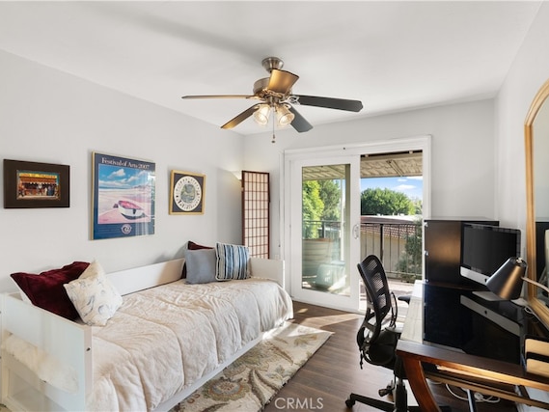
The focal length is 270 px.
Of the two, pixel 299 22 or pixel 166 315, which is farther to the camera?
pixel 166 315

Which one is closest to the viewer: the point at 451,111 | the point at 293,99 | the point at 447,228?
the point at 293,99

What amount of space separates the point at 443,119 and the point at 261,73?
216cm

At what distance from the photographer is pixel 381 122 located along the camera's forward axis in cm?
343

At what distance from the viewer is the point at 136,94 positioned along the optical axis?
9.47 ft

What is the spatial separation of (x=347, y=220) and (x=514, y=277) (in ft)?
8.93

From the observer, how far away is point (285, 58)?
2.10 m

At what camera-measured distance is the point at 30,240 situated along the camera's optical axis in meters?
2.22

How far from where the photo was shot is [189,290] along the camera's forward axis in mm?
2768

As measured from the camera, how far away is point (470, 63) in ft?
7.03

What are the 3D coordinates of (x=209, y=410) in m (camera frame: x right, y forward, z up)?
(-0.44, 1.92, -1.41)

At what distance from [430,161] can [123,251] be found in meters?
3.50

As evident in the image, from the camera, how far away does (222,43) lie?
1935 mm

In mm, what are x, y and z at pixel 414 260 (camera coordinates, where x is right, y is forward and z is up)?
(2675, 5126, -1046)

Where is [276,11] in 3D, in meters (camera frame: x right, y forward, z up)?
(0.01, 1.59, 1.13)

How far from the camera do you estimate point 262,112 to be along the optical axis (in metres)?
2.06

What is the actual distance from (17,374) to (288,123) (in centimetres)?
254

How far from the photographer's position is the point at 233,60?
2.16 metres

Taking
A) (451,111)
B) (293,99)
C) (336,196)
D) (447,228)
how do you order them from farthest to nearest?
(336,196)
(451,111)
(447,228)
(293,99)

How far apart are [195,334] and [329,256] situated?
2.33 metres

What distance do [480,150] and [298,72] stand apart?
2.15 meters

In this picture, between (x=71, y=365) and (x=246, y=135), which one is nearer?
(x=71, y=365)

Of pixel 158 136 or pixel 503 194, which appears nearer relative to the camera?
pixel 503 194
